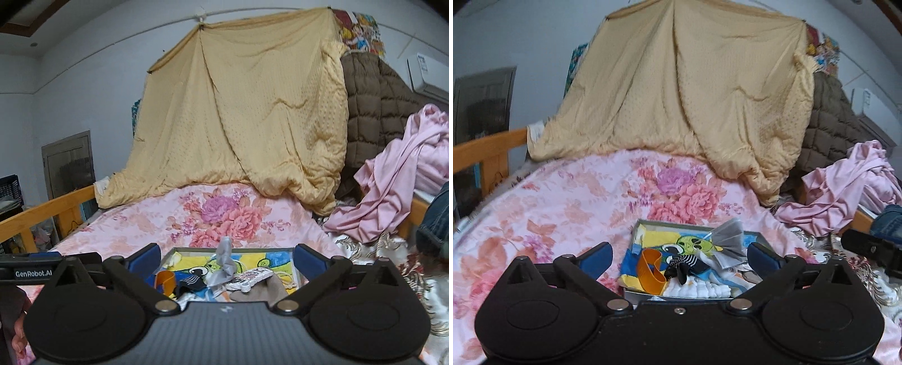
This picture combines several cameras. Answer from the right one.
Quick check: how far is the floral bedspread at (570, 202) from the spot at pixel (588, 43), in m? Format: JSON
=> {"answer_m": 1.062}
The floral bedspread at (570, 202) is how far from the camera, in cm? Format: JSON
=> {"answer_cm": 45.1}
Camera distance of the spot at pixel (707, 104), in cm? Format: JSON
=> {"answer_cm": 92.2}
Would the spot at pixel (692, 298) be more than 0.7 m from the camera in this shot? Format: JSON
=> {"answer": false}
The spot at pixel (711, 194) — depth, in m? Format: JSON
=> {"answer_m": 0.728}
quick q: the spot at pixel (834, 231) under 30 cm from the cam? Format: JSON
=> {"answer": false}
